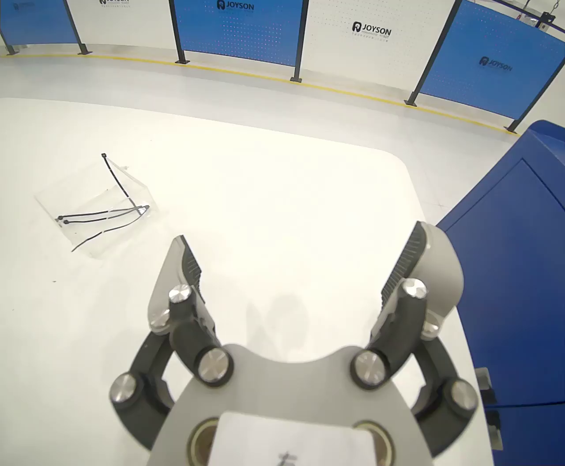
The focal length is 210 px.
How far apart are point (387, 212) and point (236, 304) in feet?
0.823

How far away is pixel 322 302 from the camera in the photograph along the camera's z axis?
0.732 feet

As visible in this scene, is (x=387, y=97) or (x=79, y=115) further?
(x=387, y=97)

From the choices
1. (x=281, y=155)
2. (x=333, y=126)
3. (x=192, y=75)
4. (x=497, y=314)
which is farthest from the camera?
(x=192, y=75)

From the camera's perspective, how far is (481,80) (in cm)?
222.3

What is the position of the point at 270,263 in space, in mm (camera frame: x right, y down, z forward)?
(-20, 46, 243)

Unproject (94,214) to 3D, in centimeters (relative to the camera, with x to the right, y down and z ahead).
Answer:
(-25.0, -1.2, 25.3)

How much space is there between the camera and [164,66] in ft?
8.173

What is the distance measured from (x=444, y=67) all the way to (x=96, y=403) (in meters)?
3.385

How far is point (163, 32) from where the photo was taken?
7.750 feet

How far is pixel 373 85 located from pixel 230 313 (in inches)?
124.58

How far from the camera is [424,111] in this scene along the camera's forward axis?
8.226 feet

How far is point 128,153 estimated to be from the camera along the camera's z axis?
338mm

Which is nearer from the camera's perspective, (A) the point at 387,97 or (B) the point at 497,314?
(B) the point at 497,314

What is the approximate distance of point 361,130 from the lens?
199.1 centimetres

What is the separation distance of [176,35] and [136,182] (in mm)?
3258

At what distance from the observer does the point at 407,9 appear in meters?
1.946

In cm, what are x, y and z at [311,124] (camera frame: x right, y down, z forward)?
(21.5, -93.0, 196.3)

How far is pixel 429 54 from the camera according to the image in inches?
86.33

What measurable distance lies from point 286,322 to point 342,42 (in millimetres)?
3029

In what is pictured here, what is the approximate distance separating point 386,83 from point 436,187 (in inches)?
69.44

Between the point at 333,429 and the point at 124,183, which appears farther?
the point at 124,183

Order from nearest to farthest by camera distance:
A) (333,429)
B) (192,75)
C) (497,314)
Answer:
(333,429), (497,314), (192,75)
